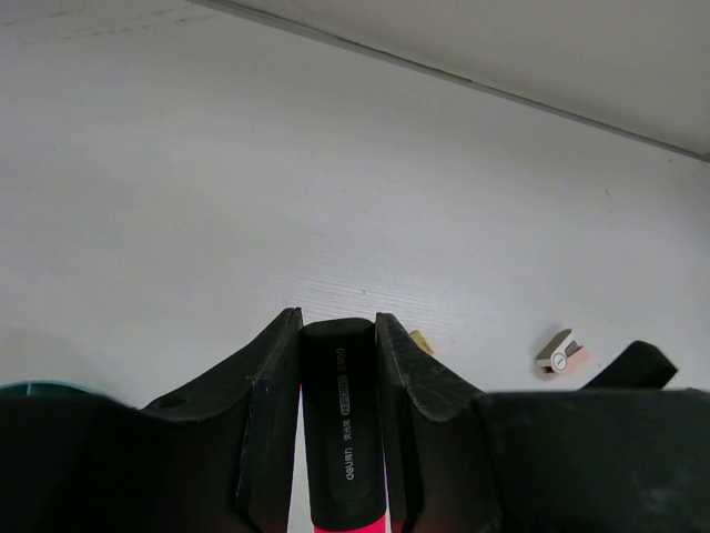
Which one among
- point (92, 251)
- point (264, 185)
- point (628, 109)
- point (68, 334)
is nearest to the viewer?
point (68, 334)

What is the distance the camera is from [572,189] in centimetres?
64.0

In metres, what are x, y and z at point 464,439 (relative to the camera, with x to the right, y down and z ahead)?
(0.010, 0.015, 0.039)

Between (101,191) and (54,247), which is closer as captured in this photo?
(54,247)

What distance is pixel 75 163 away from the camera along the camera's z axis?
1.427 ft

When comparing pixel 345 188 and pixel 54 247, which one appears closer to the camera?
pixel 54 247

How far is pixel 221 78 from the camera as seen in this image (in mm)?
513

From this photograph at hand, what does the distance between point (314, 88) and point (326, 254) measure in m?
0.223

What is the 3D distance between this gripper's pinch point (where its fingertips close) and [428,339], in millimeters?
364

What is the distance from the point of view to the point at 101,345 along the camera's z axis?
39.7 cm

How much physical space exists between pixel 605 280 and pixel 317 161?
432mm

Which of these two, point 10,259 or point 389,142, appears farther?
point 389,142

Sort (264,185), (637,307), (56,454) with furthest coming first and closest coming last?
(637,307)
(264,185)
(56,454)

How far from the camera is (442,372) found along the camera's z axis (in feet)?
0.295

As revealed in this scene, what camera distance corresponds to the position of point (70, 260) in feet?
1.341

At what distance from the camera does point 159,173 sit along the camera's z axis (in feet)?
1.503

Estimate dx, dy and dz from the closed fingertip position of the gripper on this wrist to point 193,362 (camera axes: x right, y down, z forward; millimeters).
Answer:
(-152, 70, 267)

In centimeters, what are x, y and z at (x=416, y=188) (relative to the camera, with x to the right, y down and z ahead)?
(7.5, -10.8, 55.3)

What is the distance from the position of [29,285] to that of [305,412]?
1.244 feet

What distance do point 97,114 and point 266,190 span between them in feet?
0.630

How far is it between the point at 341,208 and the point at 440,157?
16.7 centimetres

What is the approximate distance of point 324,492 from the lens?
14.2 cm

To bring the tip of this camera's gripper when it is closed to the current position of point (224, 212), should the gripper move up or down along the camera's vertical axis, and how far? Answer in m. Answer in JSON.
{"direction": "up", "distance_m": 0.081}

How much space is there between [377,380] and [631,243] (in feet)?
2.172

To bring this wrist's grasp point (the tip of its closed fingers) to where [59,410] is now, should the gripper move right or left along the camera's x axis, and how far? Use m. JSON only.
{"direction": "left", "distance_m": 0.017}

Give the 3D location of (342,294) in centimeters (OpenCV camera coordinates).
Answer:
(-1.7, 2.4, 48.2)

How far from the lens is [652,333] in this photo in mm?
607
